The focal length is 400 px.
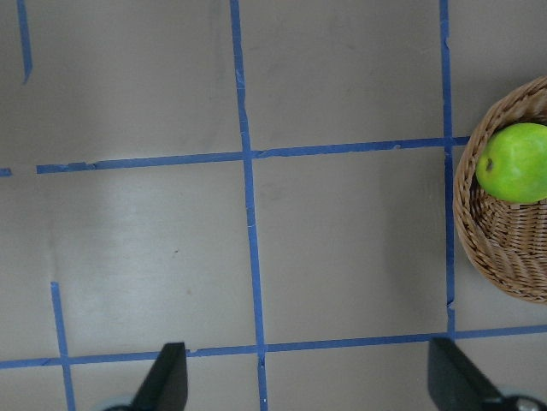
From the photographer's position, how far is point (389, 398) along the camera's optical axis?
0.503 m

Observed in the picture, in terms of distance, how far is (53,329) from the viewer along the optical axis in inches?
19.30

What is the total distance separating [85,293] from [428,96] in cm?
47.3

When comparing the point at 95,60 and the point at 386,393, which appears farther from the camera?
the point at 386,393

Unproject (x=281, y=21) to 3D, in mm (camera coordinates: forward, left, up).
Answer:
(450, -7, 208)

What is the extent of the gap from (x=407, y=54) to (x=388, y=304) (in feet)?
0.973

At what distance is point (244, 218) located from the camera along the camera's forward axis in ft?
1.561

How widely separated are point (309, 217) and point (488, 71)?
267 millimetres

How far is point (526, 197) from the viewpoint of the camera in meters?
0.391

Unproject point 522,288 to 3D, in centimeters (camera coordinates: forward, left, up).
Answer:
(42.3, -26.4, -8.8)

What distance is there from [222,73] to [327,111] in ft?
0.423

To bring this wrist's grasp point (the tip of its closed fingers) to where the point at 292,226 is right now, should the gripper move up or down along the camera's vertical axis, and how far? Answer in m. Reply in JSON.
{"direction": "up", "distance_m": 0.033}

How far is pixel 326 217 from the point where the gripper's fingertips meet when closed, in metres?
0.323

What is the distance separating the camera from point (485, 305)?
1.608 ft

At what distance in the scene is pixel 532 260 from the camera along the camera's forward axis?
46.0 cm

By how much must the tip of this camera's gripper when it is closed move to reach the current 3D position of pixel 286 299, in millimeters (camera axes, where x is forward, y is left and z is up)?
(327, -2, -57)

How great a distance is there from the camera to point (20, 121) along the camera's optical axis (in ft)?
1.516

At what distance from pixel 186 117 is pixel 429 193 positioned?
30.0 cm

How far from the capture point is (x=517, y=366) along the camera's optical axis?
499 mm

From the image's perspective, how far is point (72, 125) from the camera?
1.518ft

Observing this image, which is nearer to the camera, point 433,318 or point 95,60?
point 95,60

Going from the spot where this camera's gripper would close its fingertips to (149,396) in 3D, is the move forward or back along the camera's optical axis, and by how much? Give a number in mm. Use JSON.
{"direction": "back", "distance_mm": 50}

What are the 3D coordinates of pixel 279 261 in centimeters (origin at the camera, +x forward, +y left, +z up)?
(48.2, -0.6, -6.8)

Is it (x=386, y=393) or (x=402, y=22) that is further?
(x=386, y=393)

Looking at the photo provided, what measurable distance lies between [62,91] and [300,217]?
0.312 metres
